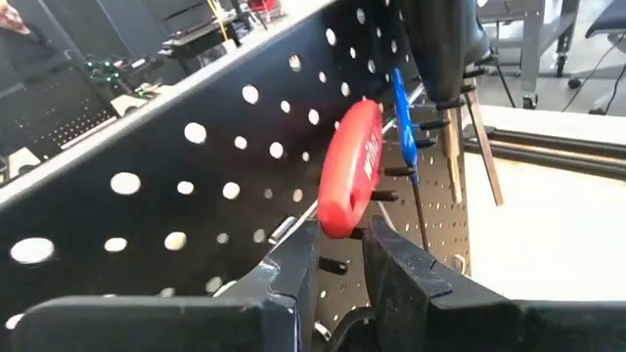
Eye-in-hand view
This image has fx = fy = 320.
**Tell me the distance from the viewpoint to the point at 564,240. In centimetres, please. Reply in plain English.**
The camera is separated from the point at 564,240 by 46.3 centimeters.

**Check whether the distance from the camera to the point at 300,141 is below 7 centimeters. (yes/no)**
No

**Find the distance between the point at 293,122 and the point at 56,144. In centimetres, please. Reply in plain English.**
The straight-line distance between the point at 293,122 and the point at 56,144 is 224.1 centimeters.

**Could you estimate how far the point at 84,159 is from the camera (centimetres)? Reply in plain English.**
The photo places the point at 84,159 at a depth of 7.7 centimeters.

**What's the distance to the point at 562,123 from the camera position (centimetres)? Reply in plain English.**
Relative to the camera, the point at 562,123 sits at a depth of 63.3 centimeters.

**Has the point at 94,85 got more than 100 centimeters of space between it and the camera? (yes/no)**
Yes

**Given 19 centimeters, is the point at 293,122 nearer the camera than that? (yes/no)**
Yes

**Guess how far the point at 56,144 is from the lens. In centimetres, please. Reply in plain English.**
From the viewpoint of this photo, the point at 56,144 is 179.9 centimeters away.

